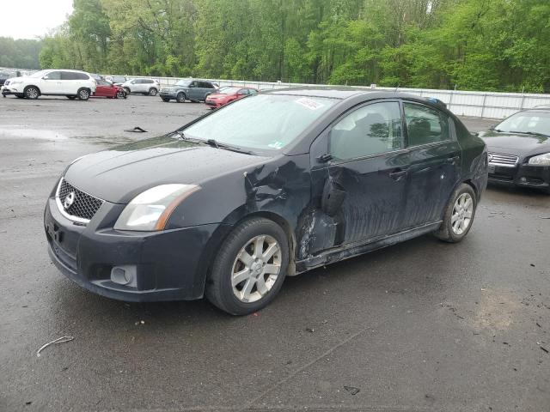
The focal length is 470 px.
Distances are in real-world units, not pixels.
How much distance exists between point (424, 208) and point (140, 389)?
10.8 feet

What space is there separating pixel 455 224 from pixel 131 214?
3.75 m

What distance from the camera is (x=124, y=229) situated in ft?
9.82

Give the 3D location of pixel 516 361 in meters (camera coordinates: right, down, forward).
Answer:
(1.57, 1.02, 3.07)

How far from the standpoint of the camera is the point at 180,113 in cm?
2333

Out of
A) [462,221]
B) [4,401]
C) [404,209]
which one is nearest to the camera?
[4,401]

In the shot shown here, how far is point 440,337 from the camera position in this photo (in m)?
3.31

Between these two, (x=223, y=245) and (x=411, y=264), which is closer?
(x=223, y=245)

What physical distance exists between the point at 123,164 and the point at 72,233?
654 millimetres

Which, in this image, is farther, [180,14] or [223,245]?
[180,14]

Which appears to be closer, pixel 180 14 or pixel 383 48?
pixel 383 48

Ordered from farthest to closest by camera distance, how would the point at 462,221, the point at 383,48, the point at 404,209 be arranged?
the point at 383,48
the point at 462,221
the point at 404,209

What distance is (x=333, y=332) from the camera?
3305mm

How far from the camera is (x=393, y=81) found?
46.2 metres

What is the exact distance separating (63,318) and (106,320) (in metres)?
0.31

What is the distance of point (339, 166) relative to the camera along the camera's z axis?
3855 mm

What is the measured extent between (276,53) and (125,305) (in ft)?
194

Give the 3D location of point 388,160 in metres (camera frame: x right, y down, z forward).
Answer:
(1.03, -0.42, 4.27)

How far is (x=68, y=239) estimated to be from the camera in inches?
125

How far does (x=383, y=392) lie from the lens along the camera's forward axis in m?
2.68

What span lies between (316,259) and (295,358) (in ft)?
3.42

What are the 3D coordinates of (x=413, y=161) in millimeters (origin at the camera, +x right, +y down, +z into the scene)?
(1324, -422, 4496)

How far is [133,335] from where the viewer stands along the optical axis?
312 centimetres
